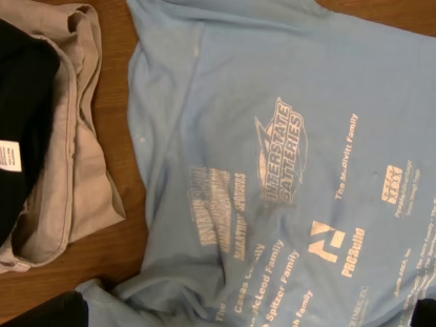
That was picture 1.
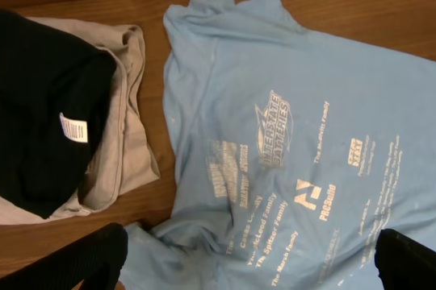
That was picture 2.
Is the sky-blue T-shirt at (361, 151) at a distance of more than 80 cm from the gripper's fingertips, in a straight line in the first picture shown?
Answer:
no
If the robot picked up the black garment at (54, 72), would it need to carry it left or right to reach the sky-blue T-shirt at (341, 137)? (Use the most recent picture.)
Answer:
right
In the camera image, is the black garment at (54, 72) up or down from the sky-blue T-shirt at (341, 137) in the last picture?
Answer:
up
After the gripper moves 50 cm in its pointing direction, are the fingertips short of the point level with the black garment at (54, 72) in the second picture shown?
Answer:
no
